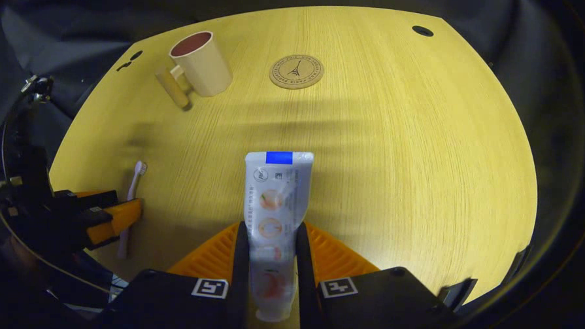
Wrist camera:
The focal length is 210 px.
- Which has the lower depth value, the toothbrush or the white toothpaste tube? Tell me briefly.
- The white toothpaste tube, it seems.
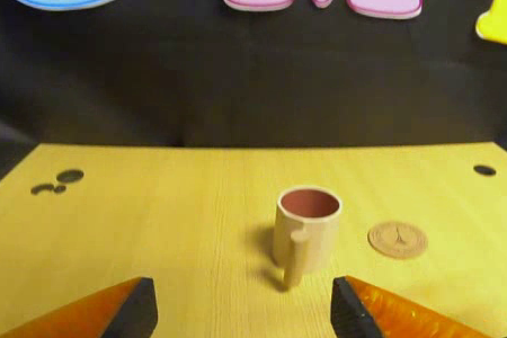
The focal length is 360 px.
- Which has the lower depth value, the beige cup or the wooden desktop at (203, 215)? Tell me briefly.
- The beige cup, it seems.
